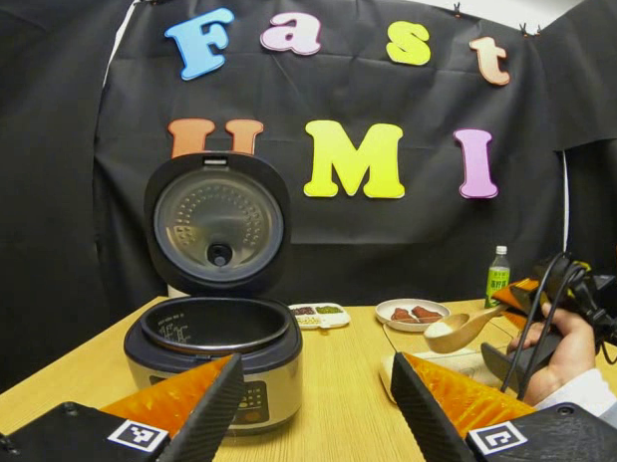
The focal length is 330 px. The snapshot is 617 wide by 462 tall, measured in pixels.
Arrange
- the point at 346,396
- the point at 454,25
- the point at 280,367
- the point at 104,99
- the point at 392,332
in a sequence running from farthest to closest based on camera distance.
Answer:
the point at 454,25 > the point at 104,99 > the point at 392,332 > the point at 346,396 > the point at 280,367

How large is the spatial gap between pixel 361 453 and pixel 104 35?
4.860 feet

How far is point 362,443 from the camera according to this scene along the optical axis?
1.021ft

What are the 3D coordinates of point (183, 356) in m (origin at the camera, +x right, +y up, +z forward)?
(-0.142, -0.160, 0.313)

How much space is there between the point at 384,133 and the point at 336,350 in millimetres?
835

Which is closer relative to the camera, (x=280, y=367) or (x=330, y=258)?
(x=280, y=367)

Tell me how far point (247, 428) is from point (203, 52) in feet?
4.114

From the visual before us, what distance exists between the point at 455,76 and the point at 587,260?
38.79 inches

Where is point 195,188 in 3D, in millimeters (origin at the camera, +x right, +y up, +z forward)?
(-166, 69, 442)

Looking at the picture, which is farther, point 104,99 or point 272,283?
point 104,99

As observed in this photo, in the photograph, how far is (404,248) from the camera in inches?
42.00

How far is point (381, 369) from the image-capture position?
18.73 inches

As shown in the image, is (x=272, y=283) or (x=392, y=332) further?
(x=392, y=332)

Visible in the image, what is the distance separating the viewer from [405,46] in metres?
1.020

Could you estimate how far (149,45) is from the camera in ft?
3.045

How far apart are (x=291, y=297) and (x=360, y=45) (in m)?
1.087

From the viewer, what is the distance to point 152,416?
82 mm

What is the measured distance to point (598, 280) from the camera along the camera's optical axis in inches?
9.22

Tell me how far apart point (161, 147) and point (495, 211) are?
1233mm

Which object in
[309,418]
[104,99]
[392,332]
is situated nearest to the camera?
[309,418]

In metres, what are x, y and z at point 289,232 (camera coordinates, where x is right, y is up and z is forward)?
(-0.029, -0.003, 0.476)

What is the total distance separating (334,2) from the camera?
3.207 feet

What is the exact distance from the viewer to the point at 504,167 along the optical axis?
1.040 meters
